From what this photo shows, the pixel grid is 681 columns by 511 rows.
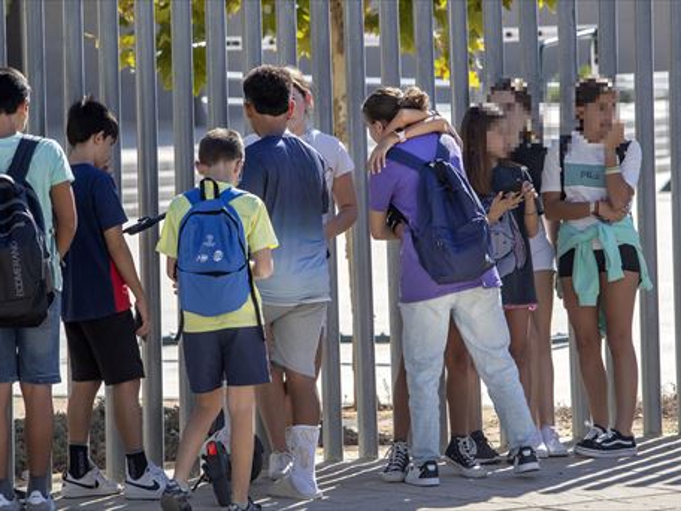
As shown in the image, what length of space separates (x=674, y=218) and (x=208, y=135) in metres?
4.78

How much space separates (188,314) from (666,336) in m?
13.6

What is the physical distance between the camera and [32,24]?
14021 millimetres

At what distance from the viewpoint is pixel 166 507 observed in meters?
12.4

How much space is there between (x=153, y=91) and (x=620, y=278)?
2317 mm

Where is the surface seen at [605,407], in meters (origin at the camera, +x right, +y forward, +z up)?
(1.21, 15.60, -0.69)

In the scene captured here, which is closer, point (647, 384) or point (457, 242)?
point (457, 242)

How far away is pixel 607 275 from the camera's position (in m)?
15.3

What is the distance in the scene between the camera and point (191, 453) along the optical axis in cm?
1269

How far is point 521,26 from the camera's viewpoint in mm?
16211

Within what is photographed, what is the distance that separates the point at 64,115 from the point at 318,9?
1.63 meters

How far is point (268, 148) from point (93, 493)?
1656 mm

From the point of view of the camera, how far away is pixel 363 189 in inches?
615

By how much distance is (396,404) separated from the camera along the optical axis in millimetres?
14807

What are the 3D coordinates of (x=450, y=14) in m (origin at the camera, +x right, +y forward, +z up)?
(0.51, 15.94, 1.13)

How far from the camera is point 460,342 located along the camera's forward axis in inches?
580

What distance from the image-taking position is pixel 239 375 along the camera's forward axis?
1248 cm

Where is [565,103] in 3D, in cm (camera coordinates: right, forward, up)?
(106, 1607, 71)

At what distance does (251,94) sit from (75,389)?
142 centimetres

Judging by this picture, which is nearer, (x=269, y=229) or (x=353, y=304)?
(x=269, y=229)

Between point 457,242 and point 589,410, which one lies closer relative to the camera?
point 457,242
